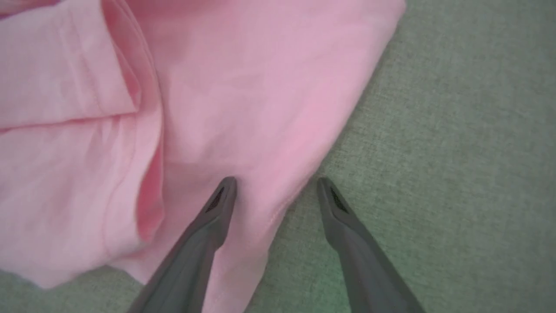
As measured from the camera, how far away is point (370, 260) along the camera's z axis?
2.65 inches

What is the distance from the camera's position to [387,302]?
56mm

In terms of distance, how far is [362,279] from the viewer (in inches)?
2.53

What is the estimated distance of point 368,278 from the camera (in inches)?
2.49

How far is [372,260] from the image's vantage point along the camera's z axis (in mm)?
67
